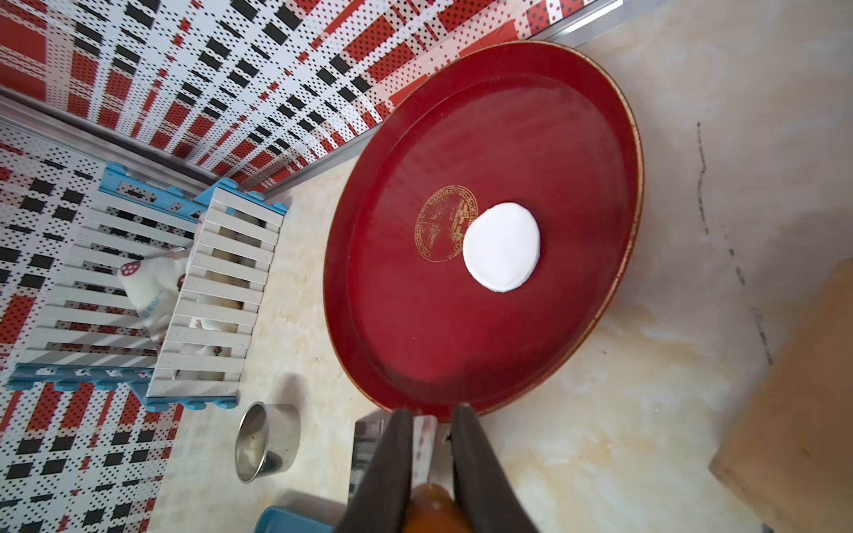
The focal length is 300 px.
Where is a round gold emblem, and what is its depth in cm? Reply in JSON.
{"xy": [443, 223], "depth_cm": 27.7}
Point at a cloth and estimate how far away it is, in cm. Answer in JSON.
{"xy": [152, 285], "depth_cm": 53.8}
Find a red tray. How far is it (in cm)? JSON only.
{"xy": [416, 332], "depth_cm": 26.1}
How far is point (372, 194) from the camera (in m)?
0.36
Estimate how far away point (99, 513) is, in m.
0.49
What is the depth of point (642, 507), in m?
0.15
